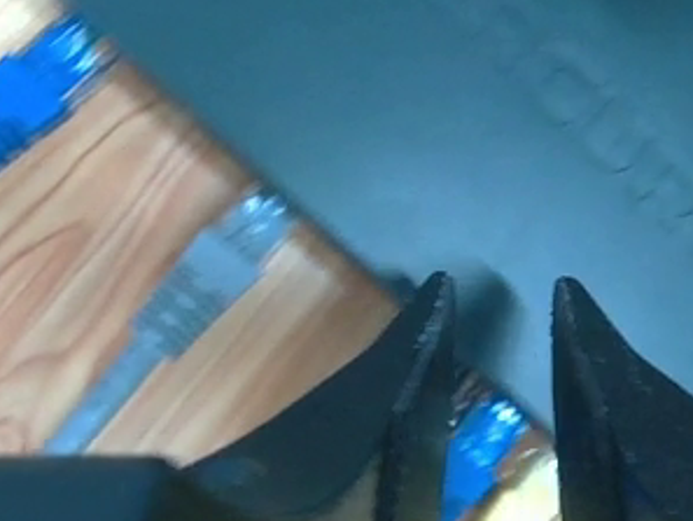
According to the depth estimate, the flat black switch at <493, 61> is 0.163 metres from the camera.
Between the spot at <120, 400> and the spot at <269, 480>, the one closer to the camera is the spot at <269, 480>.
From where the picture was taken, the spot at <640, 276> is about 0.166 metres away.
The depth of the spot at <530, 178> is 0.164 metres.
